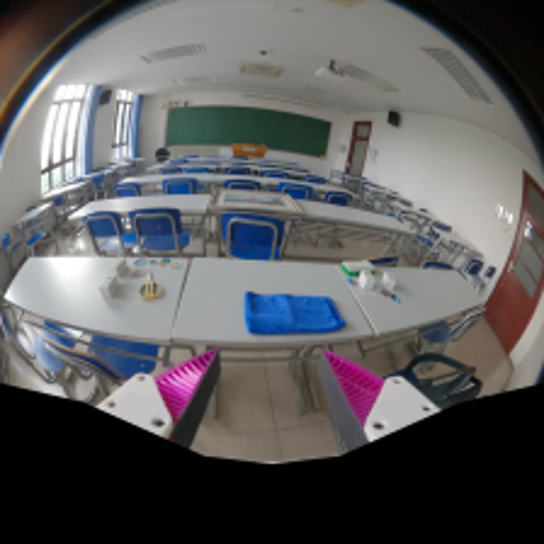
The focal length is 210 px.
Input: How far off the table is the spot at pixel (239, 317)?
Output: ~0.000 m.
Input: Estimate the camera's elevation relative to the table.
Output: ~0.455 m.
